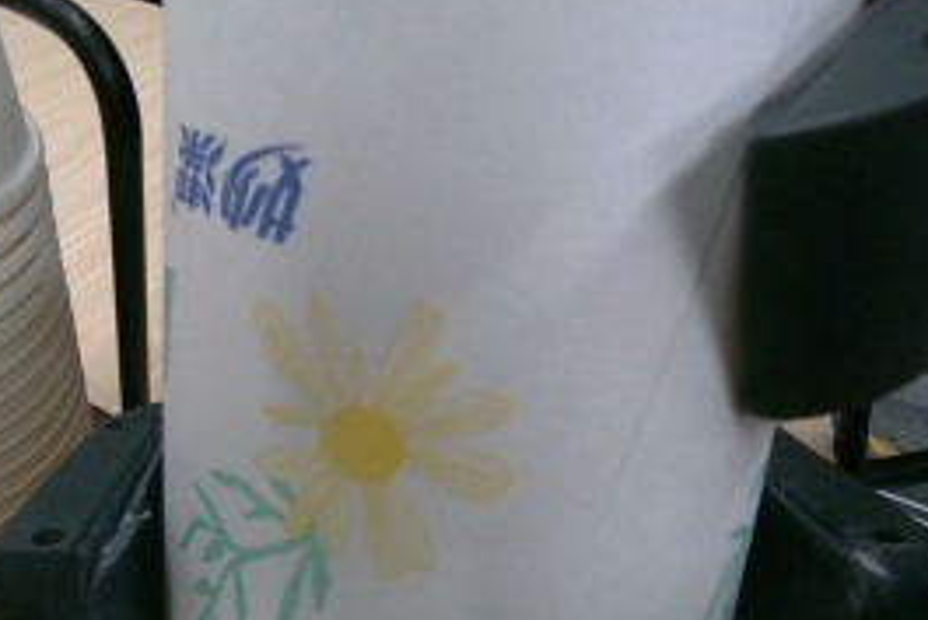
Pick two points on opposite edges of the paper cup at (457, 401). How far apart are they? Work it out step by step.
Physical span ≈ 4.0 cm
Edges: (171, 396), (735, 406)
Apparent span = sqrt((735 - 171)^2 + (406 - 396)^2) = 564 px
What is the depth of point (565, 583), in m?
0.051
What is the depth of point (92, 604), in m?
0.060
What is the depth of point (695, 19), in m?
0.041
